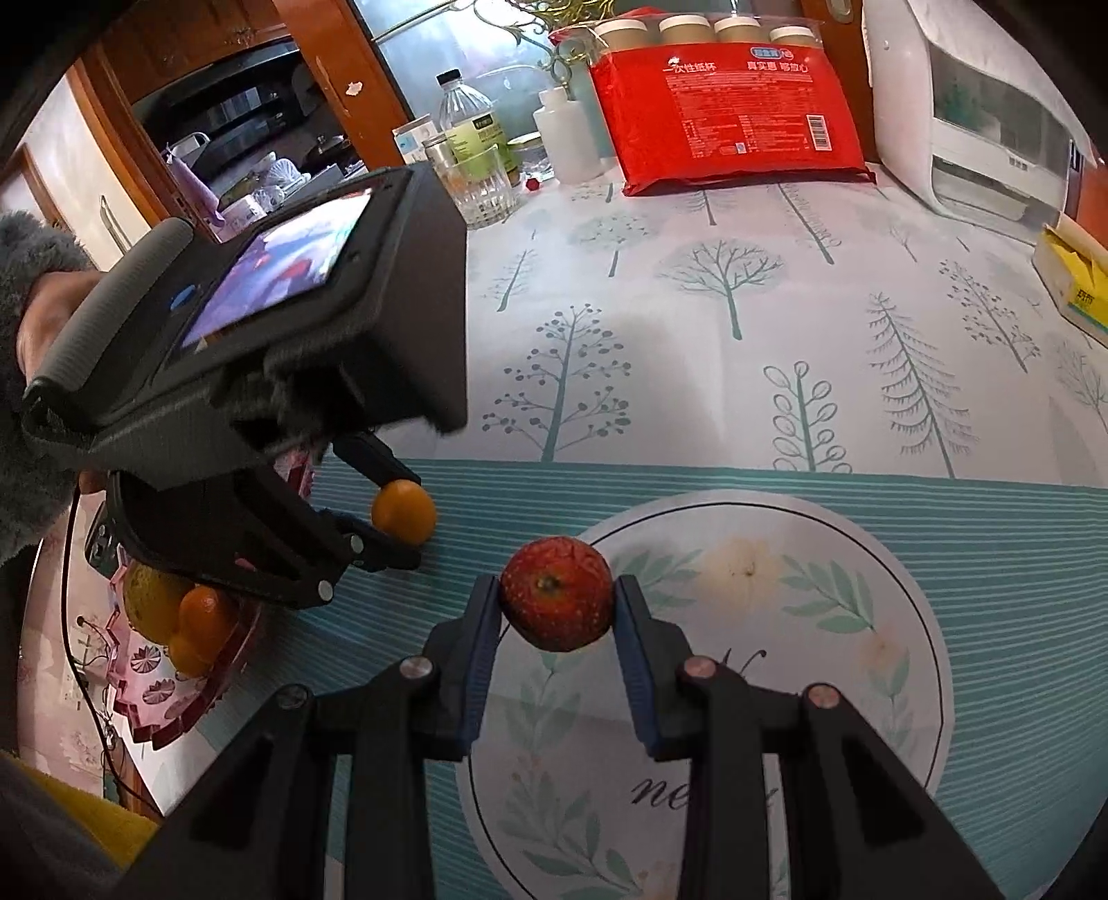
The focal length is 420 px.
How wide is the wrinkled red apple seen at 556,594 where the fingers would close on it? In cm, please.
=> 3.1 cm
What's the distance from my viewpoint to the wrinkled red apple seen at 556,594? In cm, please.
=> 10.6 cm
